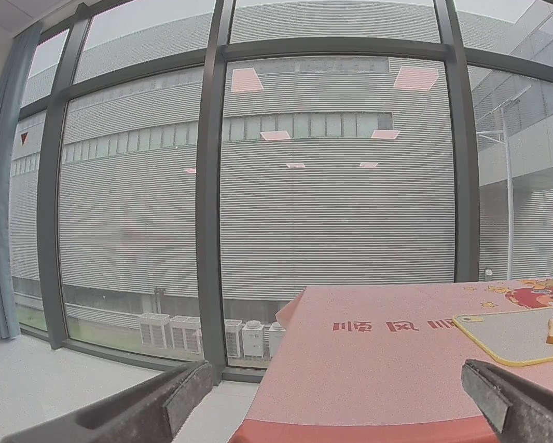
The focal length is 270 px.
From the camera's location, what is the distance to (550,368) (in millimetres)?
189

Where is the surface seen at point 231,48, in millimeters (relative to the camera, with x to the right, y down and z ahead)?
(-317, -1094, 1577)

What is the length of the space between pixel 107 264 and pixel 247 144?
1.267 m

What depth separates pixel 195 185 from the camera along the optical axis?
4.977 ft

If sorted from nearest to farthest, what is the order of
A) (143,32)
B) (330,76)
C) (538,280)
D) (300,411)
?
(300,411)
(538,280)
(330,76)
(143,32)

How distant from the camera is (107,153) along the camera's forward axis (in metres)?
1.784

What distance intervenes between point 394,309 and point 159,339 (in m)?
1.666

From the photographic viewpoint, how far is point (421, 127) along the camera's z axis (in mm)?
1393

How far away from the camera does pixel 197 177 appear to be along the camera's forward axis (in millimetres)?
1514

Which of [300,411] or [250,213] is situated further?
[250,213]

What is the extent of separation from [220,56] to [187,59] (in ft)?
0.755

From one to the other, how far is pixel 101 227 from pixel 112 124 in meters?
0.718

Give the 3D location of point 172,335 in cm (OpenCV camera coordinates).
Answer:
(-68.7, 71.8, 164.4)

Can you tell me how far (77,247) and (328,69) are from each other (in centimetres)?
212.0

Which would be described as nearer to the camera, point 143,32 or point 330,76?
point 330,76

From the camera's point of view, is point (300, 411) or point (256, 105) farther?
point (256, 105)

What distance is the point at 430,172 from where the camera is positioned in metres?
1.380

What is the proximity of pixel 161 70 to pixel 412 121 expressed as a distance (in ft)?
5.385

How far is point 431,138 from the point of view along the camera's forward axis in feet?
4.525

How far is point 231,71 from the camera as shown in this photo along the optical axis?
1636 mm

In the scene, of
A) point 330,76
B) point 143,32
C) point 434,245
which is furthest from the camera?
point 143,32

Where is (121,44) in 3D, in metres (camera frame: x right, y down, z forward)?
(-1.251, -1.355, 1.794)

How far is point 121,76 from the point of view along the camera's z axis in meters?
1.724
